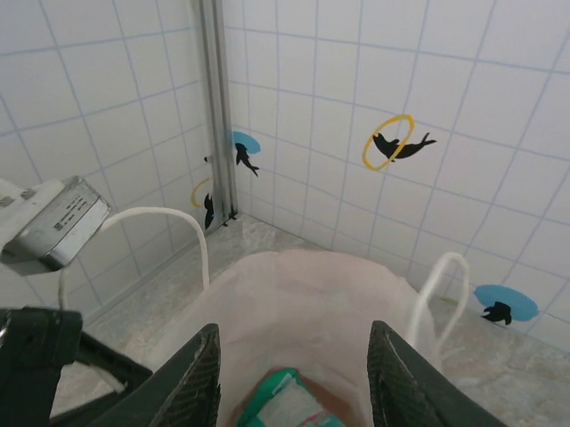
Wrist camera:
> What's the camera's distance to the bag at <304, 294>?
31.9 centimeters
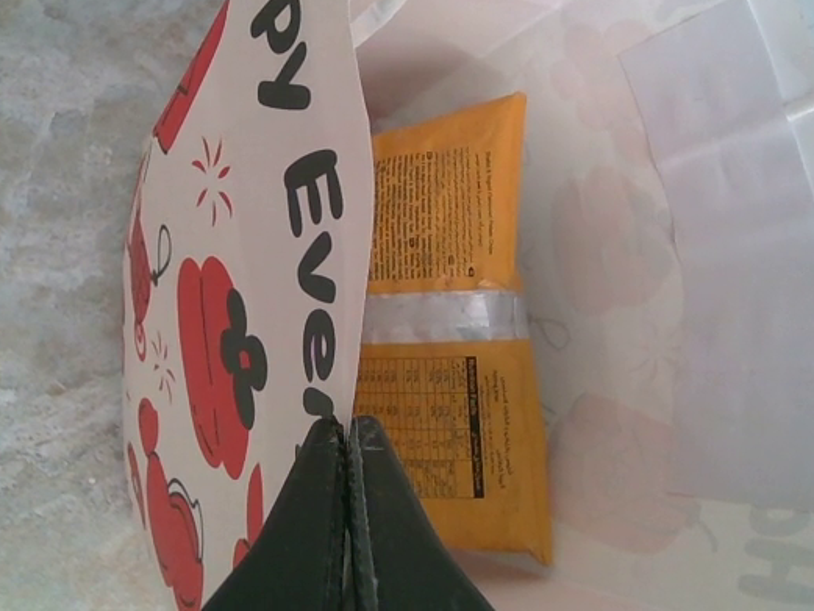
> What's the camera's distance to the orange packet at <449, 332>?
20.8 centimeters
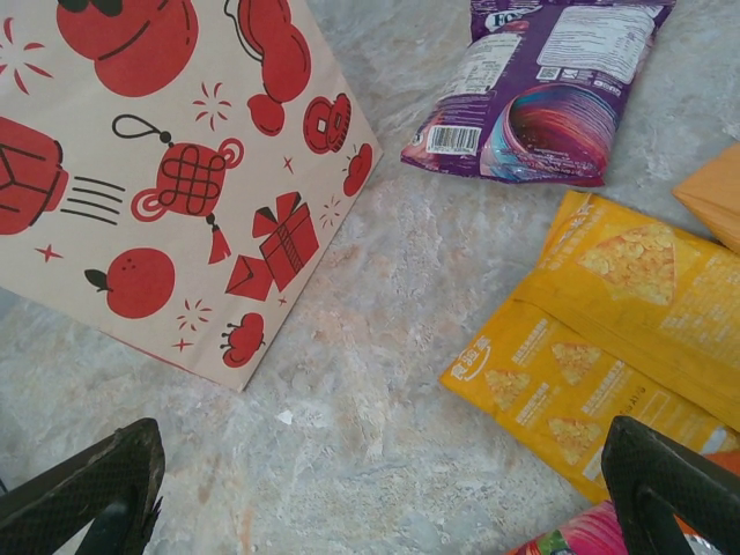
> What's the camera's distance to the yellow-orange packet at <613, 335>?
20.3 centimeters
